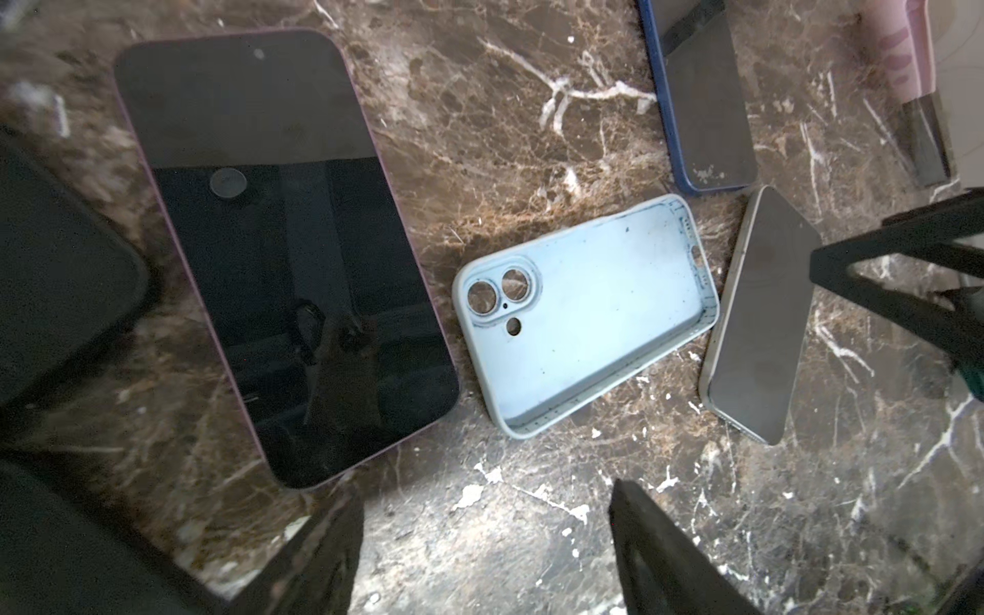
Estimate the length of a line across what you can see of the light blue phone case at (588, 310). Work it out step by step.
Physical size ~ 7.6 cm
Opposite edges: (561, 231), (615, 385)
Apparent size = sqrt((615 - 561)**2 + (385 - 231)**2) = 163 px
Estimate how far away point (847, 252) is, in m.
0.149
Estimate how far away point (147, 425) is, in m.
0.108
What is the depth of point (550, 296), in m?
0.167
